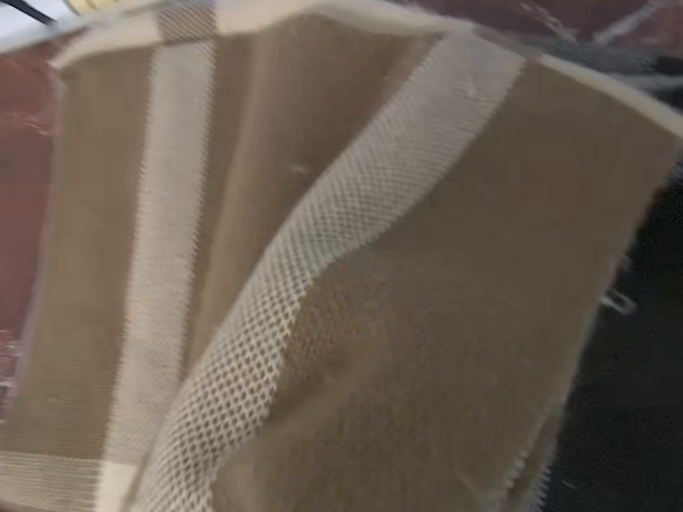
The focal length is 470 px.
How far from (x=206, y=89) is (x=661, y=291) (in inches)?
8.18

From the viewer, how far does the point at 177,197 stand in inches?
8.47

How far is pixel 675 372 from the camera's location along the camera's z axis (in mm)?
179

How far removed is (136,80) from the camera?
24.0cm

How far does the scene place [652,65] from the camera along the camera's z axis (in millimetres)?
210

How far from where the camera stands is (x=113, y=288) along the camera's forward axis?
0.21 meters

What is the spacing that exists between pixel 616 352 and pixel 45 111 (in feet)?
1.13

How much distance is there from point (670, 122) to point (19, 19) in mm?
406

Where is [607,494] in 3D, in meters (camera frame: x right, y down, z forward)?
(0.092, 0.078, 0.171)

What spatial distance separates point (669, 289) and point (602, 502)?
7.6 cm

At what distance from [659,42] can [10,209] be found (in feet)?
1.21

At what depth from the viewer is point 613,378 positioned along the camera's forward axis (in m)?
0.18

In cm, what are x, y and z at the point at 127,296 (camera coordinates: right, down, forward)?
(-9.9, 1.8, 20.5)

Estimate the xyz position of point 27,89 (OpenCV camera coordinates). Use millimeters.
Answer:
(-218, -107, 309)

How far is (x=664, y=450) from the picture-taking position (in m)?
0.17

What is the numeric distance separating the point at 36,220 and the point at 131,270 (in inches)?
4.99

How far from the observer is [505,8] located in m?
0.25

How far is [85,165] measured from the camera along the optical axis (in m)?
0.24
